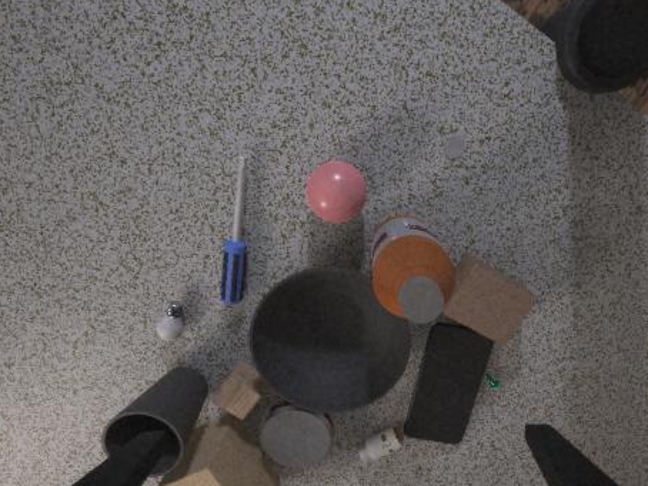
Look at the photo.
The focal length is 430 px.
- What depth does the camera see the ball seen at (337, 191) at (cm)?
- Its depth is about 38.7 cm.
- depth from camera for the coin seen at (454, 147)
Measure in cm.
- It's about 42.1 cm away.
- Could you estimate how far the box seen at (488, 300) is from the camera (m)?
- About 0.402 m from the camera.
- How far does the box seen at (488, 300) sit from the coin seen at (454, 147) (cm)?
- About 15.2 cm.
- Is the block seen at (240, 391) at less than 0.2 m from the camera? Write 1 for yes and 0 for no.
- 0
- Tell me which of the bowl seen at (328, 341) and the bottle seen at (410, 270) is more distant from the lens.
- Looks like the bowl.
